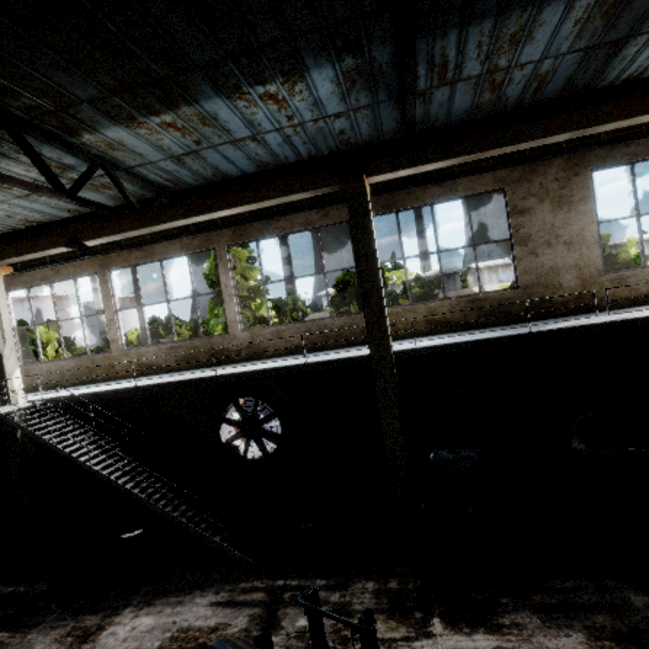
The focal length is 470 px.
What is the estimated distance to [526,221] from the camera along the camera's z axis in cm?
1231

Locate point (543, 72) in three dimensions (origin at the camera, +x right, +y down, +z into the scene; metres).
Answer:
(4.72, -5.45, 10.49)

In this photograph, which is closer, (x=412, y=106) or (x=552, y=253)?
(x=412, y=106)

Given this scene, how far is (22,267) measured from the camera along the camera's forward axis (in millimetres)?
15065

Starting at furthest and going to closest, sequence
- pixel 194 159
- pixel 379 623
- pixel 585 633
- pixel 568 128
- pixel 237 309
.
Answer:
pixel 237 309, pixel 194 159, pixel 568 128, pixel 379 623, pixel 585 633

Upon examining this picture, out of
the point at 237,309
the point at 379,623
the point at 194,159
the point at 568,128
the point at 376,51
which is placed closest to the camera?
the point at 379,623

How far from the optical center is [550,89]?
11463 millimetres

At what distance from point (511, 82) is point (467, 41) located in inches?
98.3

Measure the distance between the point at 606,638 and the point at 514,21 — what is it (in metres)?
9.84

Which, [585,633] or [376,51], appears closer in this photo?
[585,633]

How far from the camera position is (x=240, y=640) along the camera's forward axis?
418cm

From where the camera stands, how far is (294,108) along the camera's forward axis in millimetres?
10144

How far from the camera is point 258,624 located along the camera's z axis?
7.83m

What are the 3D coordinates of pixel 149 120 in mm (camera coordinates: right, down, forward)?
(-3603, -4171, 9533)

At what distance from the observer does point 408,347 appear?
10907 mm

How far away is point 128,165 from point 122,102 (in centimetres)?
306

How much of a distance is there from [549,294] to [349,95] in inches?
277

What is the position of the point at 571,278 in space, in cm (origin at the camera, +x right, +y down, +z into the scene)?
(625, -115, 1218)

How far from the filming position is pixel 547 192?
12187 mm

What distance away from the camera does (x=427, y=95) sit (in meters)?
10.6

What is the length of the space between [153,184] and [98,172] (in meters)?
1.59

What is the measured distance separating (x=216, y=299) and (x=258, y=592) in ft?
76.6

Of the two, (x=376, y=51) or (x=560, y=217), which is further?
(x=560, y=217)
